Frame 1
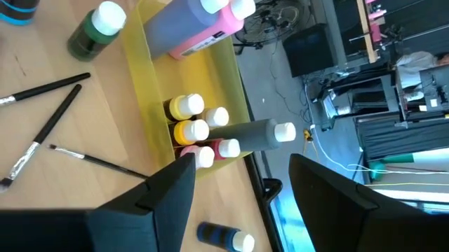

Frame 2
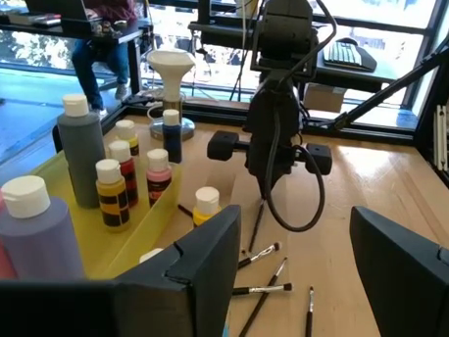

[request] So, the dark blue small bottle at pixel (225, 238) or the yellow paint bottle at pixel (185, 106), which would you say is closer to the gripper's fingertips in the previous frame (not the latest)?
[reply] The yellow paint bottle
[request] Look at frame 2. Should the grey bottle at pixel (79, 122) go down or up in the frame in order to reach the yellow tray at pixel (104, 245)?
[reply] Down
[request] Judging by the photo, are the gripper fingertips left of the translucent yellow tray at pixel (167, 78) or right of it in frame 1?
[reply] Right
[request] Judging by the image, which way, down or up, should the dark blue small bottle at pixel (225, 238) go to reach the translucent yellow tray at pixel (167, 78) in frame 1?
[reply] Up
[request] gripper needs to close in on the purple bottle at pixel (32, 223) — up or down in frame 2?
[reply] Down
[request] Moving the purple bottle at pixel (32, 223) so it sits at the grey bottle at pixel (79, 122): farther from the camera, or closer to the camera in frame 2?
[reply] Farther
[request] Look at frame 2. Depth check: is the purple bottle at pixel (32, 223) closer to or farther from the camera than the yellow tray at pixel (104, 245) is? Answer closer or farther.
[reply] Closer
